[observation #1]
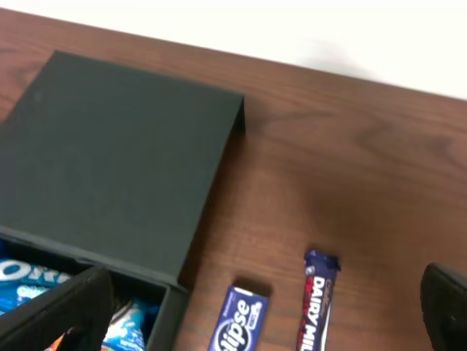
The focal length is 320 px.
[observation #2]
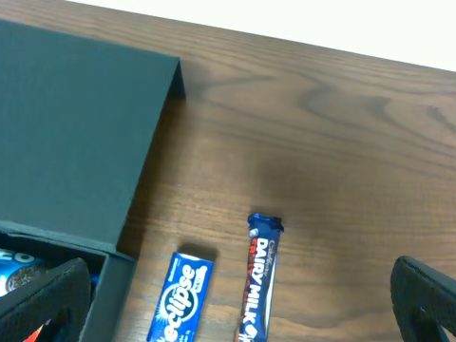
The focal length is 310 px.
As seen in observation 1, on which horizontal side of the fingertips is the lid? left
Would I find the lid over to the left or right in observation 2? left
